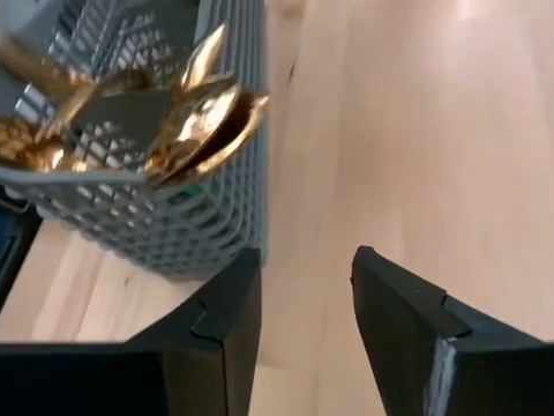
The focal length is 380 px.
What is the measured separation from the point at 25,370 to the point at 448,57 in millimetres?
358

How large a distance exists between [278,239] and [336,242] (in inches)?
1.70

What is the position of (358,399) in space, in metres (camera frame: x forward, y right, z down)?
(0.214, 0.047, 0.110)

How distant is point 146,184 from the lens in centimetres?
15.1

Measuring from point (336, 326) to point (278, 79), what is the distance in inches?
9.48

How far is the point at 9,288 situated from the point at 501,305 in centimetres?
39.6

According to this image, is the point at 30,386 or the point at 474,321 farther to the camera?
the point at 474,321

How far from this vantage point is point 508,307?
8.43 inches

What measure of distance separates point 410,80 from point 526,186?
0.422ft

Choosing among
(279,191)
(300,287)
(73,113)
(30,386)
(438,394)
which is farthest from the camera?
(279,191)

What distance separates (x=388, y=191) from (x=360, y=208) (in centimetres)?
2.4

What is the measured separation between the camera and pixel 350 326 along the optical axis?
0.768ft

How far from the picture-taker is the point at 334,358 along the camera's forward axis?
228 mm

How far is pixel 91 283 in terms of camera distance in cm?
31.1

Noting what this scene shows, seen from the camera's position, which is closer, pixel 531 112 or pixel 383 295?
pixel 383 295

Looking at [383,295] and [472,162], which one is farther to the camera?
[472,162]

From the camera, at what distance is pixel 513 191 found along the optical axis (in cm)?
24.5

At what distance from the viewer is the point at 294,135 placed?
32.3cm

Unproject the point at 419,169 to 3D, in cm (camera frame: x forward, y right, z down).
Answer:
(27.3, 10.4, -2.8)

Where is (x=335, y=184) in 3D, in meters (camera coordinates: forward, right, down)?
(0.288, 0.045, -0.018)

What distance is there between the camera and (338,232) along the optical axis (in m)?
0.267

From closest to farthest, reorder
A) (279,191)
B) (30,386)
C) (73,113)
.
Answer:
(30,386), (73,113), (279,191)

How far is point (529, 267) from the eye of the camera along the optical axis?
221 mm
